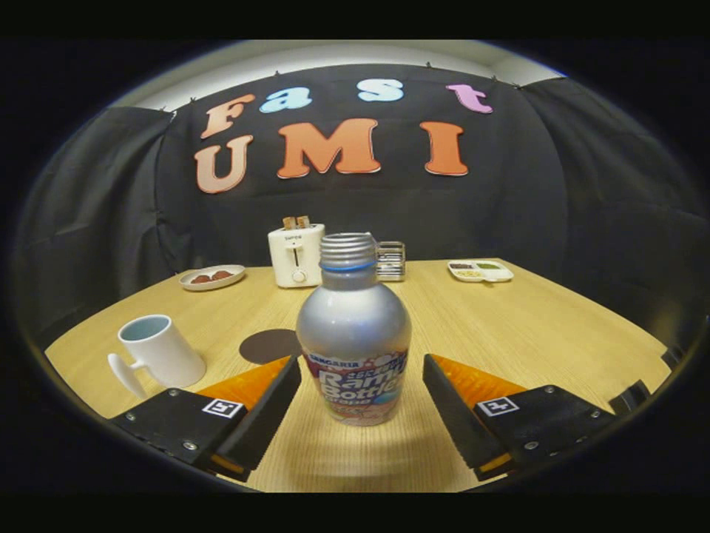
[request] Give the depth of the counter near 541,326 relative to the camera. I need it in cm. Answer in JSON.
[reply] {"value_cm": 29.4}
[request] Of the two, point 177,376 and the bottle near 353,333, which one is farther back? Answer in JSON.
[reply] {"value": "point 177,376"}
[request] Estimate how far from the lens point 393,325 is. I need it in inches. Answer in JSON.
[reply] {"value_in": 4.8}
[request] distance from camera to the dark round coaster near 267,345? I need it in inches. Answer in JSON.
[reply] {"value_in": 12.2}
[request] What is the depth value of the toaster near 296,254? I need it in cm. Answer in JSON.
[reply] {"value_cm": 53.8}
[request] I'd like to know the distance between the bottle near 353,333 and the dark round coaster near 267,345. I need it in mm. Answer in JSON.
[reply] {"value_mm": 251}
